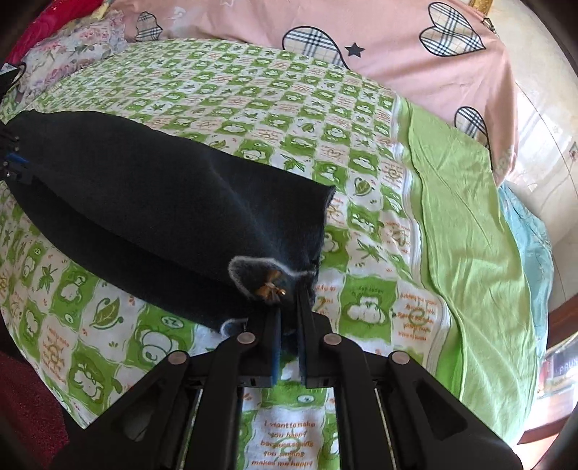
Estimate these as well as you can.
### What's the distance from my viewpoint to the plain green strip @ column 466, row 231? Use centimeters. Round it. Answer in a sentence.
Relative to the camera, the plain green strip @ column 466, row 231 sits at a depth of 23 cm.

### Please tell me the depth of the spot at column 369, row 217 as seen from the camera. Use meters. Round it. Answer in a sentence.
From the lens, the spot at column 369, row 217 is about 0.20 m away.

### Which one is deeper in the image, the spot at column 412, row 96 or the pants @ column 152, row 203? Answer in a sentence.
Ranking the pants @ column 152, row 203 and the spot at column 412, row 96 by depth, the farther comes out as the spot at column 412, row 96.

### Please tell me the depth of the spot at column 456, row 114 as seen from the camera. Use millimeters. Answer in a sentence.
The z-distance from the camera to the spot at column 456, row 114 is 399 mm.

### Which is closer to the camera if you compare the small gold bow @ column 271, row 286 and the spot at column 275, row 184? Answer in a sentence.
Between the small gold bow @ column 271, row 286 and the spot at column 275, row 184, the one more in the foreground is the small gold bow @ column 271, row 286.

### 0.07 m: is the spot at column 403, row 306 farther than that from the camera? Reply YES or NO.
YES

